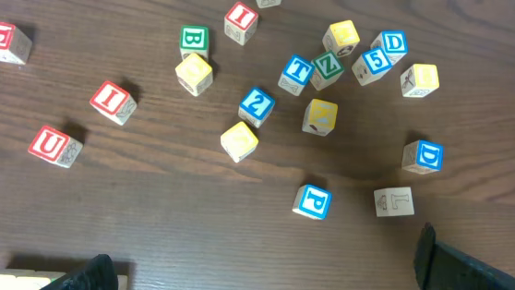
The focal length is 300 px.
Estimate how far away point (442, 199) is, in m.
0.369
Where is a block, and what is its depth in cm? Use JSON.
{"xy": [5, 42], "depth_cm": 31.0}
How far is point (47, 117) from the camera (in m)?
0.331
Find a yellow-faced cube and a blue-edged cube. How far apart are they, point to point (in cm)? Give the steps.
Yellow-faced cube: pixel (193, 70), depth ≈ 32.9 cm
Blue-edged cube: pixel (314, 198), depth ≈ 31.8 cm
Gap across the image ≈ 19.1 cm
Depth gap = 32.9 - 31.8 = 1.1 cm
Straight-line distance = √(gap across the image² + depth gap²) = √(19.1² + 1.1²) = 19.1 cm
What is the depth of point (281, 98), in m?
0.369
